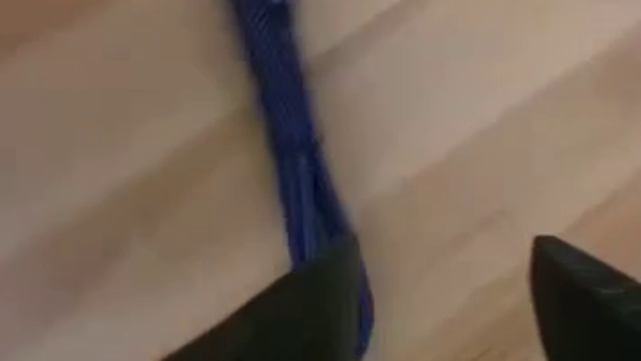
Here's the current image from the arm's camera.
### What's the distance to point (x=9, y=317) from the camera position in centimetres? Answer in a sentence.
Point (x=9, y=317) has a depth from the camera of 18.5 cm.

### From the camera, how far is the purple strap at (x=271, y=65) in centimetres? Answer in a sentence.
The purple strap at (x=271, y=65) has a depth from the camera of 17.1 cm.

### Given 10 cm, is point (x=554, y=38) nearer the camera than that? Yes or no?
No.

